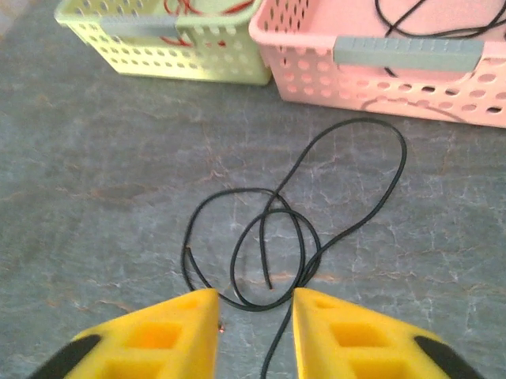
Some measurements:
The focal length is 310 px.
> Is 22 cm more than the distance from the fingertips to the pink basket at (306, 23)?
no
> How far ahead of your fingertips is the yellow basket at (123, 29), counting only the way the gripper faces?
approximately 220 mm
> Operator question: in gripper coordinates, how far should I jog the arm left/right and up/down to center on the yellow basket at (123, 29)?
left by 111 mm; up by 79 mm
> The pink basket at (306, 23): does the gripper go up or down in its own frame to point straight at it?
up
